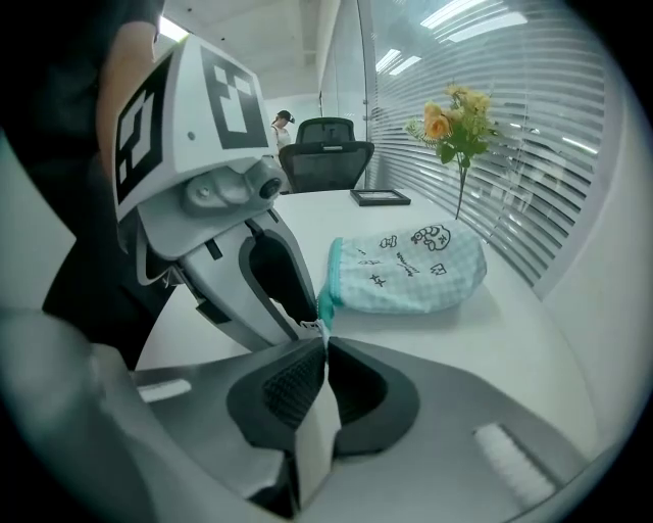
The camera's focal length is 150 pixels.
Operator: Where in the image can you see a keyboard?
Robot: no keyboard visible
Operator: Which has the lower depth value, the point at (339,260) or the point at (363,164)?
Robot: point at (339,260)
Operator: Can you tell if the point at (440,153) is more than 12 centimeters away from the camera?
Robot: yep
Operator: Locate an office chair and estimate the distance from the camera (centimeters).
Robot: (324,148), 70 centimeters
